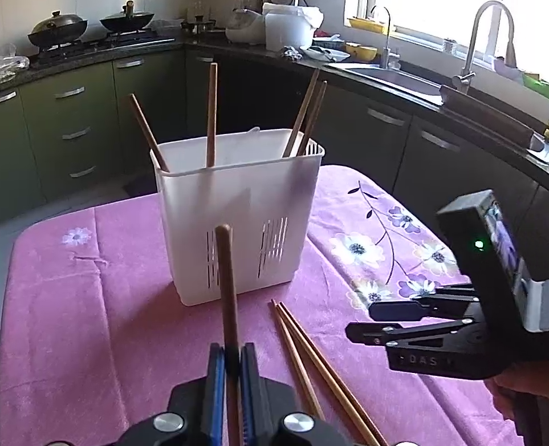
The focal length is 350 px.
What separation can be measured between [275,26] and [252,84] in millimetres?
277

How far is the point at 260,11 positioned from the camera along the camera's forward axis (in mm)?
1714

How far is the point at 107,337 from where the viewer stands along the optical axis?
0.30m

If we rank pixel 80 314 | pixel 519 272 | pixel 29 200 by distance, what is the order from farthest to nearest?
pixel 29 200
pixel 80 314
pixel 519 272

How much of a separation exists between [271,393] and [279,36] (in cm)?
149.6

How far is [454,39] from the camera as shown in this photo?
128.8cm

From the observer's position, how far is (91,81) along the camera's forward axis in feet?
4.68

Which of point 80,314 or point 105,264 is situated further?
point 105,264

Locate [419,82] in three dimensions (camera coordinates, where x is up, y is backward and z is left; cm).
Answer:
(56.5, -122.9, -58.3)

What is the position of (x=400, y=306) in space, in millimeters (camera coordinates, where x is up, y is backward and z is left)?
(-71, -294, -114)

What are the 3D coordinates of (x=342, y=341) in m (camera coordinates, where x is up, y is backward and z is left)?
(-0.116, -0.331, -0.070)

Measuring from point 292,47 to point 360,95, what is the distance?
0.39 metres

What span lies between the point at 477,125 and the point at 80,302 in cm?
97.0

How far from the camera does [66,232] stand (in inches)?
16.84

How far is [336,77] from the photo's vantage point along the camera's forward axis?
1.07 meters

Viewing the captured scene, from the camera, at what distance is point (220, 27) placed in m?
1.99

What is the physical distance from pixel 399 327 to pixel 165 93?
1797 millimetres

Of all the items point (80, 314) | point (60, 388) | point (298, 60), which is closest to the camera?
point (60, 388)

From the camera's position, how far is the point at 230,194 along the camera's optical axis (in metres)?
0.28

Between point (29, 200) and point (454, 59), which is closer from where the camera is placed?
point (454, 59)

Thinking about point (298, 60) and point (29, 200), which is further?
point (29, 200)

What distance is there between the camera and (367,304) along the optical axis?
0.38 meters

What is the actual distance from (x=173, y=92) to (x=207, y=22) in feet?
1.84
